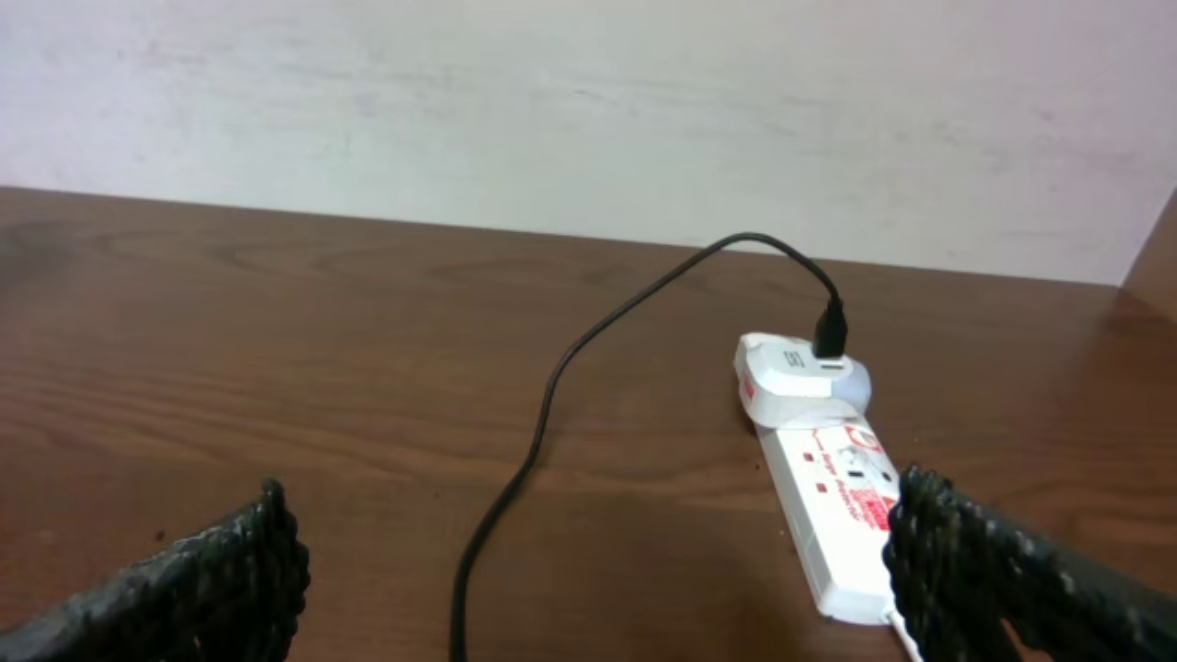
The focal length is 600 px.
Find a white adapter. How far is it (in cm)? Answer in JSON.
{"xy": [802, 394], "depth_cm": 32.4}
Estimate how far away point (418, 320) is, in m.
0.454
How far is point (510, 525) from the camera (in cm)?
29.5
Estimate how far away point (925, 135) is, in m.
0.554
